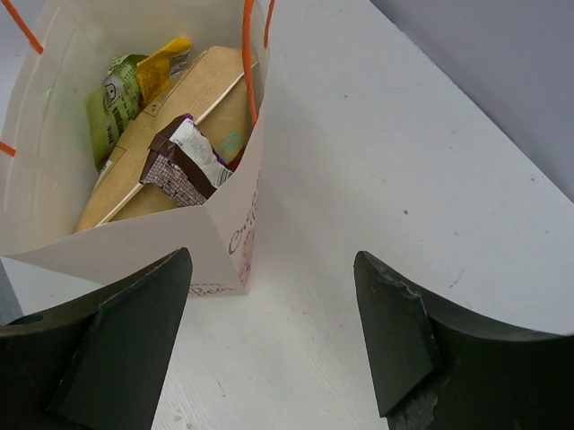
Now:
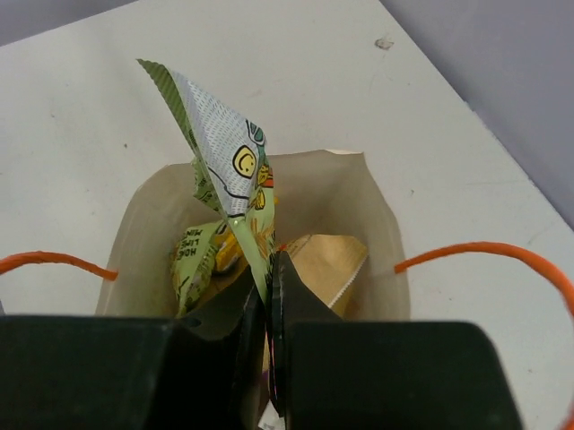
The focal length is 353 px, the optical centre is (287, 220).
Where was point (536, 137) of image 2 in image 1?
[452, 41]
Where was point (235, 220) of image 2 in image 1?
moved
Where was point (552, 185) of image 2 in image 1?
[472, 84]
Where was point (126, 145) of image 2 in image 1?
hidden
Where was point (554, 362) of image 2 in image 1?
[477, 226]
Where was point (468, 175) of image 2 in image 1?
[397, 81]
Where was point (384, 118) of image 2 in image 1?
[319, 40]
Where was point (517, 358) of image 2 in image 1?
[443, 225]
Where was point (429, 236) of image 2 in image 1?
[362, 132]
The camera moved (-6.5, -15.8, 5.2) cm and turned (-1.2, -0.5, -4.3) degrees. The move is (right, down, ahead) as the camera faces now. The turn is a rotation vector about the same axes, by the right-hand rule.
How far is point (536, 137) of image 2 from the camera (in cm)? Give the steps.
Match in image 1: (452, 41)
Lens distortion: small
With the camera's turn undone = (452, 41) rotated by (1.2, 0.5, 4.3) degrees = (471, 44)
Parallax in y = 44 − 137 = -93 px
Pixels from centre = 44 − 220 = -176 px
Depth = (focal length × move down − pixels from centre × move ahead) ÷ parallax = (353 × (-15.8) − (-176) × 5.2) ÷ (-93) = (-5577.4 − (-915.2)) ÷ (-93) = -4662.2 ÷ (-93) = 50.1 cm
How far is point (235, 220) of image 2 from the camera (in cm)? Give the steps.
Match in image 1: it moved, so can't triangulate
Depth by eye ≈ 10.3 cm
